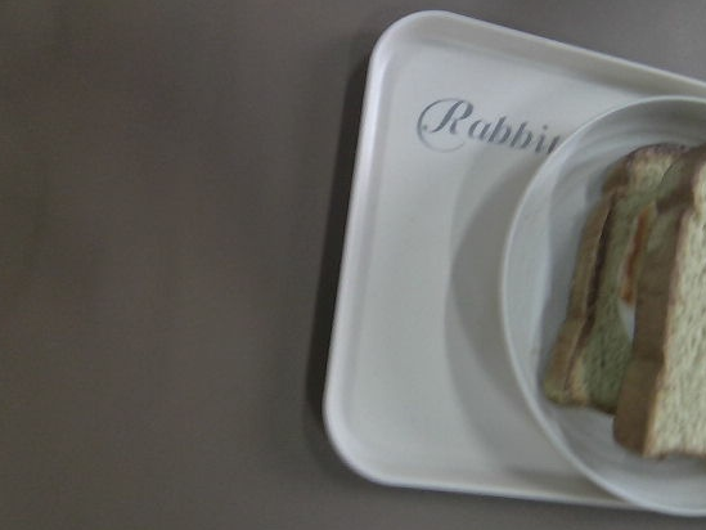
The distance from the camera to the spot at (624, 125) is 300 mm.
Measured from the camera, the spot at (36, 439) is 241 mm away.
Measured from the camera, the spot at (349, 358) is 271 mm away.
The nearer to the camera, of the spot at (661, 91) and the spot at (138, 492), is the spot at (138, 492).
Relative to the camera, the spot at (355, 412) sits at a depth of 270 mm.
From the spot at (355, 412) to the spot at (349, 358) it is 24 mm.
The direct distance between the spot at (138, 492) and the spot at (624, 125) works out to 283 mm.
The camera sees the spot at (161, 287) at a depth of 256 mm.
